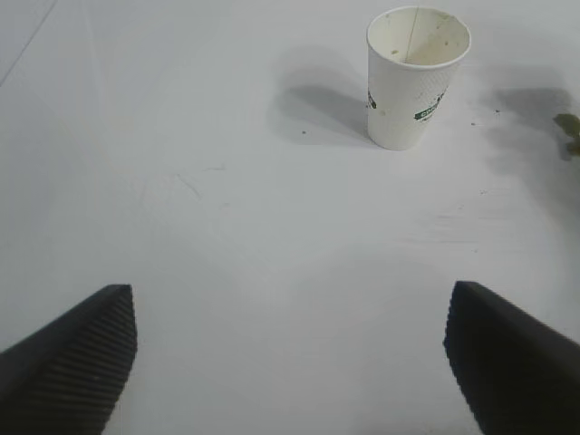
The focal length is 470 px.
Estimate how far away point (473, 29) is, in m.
0.615
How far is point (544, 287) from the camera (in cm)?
40.6
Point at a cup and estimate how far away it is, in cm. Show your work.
Position in the image: (420, 44)
Opposite edges: (368, 54), (443, 95)
Size in the image = √((443 − 368)² + (95 − 54)²) = 85 px
Physical size ≈ 8.2 cm
Distance = focal length × physical size / size in the image = 470 × 8.2 / 85 = 45.3 cm
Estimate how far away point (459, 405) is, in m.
0.352
